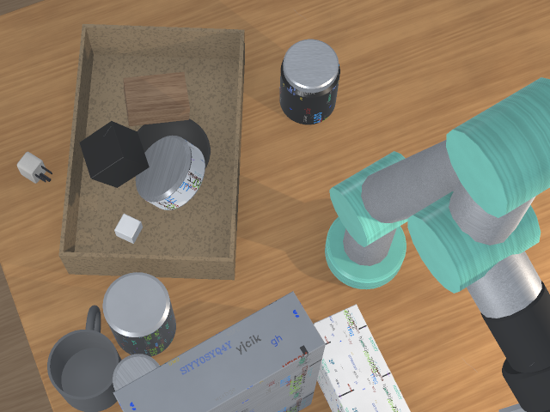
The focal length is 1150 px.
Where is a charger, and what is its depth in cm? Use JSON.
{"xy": [33, 168], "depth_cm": 139.6}
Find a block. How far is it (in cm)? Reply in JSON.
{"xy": [113, 154], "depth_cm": 132.7}
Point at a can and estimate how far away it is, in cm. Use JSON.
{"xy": [171, 172], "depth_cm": 133.5}
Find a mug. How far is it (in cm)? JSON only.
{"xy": [85, 366], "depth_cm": 134.6}
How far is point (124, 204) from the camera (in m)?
1.417
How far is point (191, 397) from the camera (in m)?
1.031
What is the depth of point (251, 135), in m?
1.454
